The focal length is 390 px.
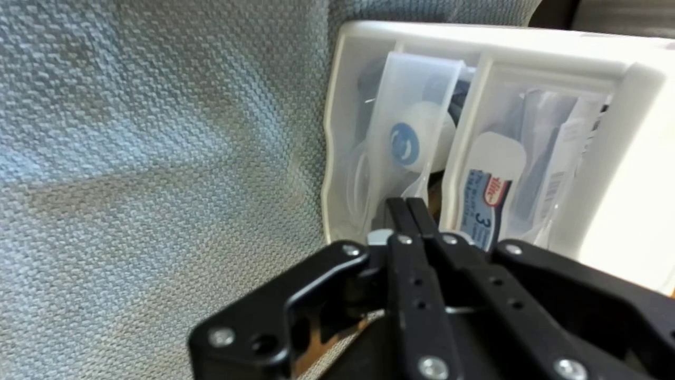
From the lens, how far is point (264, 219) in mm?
258

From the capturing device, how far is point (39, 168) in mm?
173

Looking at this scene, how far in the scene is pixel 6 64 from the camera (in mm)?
156

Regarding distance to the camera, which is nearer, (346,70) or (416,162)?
(416,162)

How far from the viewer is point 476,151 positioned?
16.7 centimetres

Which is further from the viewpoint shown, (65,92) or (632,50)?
(65,92)

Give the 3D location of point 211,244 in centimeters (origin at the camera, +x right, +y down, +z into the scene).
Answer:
(-8.0, 3.3, 24.1)

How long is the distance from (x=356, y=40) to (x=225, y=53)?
0.076 meters

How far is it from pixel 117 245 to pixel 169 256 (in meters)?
0.029

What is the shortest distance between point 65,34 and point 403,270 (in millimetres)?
169

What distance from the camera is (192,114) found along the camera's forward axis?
20.6 centimetres

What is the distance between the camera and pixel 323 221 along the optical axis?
0.284 meters

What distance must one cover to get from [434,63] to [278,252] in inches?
6.53

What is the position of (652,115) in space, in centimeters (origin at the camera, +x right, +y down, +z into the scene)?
(9.6, -2.4, 12.0)

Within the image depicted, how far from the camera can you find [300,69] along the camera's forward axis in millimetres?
229

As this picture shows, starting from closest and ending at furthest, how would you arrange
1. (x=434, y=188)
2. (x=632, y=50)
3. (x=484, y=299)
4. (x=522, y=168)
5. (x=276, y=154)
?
(x=484, y=299)
(x=632, y=50)
(x=522, y=168)
(x=434, y=188)
(x=276, y=154)

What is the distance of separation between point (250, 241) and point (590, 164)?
196 mm

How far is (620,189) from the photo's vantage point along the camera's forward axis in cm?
13.2

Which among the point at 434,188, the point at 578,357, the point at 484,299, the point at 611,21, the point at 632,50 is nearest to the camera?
the point at 578,357

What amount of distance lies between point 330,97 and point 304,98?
19 mm

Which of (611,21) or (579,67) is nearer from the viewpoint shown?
(579,67)

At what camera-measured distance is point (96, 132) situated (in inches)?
7.20

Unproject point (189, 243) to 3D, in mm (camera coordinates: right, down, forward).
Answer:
(-90, 31, 232)
